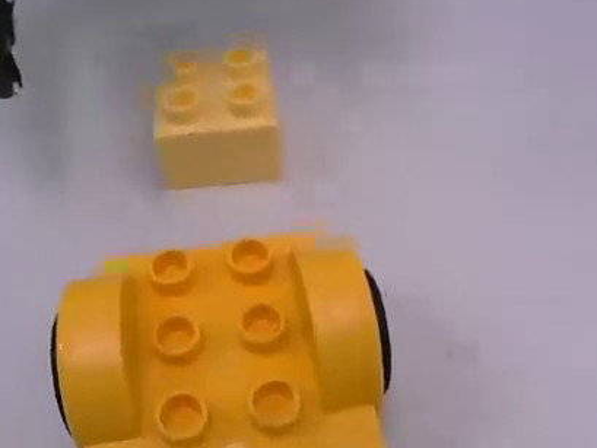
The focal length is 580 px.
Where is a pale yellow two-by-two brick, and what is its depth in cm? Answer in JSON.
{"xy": [218, 137], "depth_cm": 14.6}
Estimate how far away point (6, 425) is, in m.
0.125
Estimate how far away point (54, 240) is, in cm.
15.5
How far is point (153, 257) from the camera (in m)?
0.119
